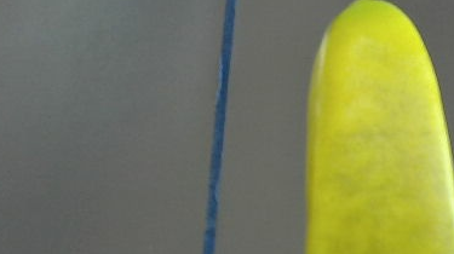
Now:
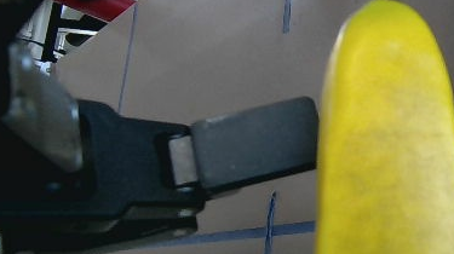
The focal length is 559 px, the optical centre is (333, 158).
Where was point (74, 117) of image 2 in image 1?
out of view
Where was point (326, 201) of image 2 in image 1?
moved
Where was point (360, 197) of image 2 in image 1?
moved
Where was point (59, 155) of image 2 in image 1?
out of view
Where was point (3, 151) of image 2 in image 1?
out of view
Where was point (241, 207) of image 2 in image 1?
out of view
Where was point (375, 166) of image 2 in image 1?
moved
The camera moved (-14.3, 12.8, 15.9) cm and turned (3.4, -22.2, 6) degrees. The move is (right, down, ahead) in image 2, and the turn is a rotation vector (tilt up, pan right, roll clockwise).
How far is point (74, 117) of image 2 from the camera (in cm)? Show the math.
In image 1: out of view, so can't triangulate
Depth by eye ≈ 14.1 cm
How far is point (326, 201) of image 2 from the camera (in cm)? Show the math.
In image 1: it moved, so can't triangulate
Depth by eye ≈ 11.4 cm
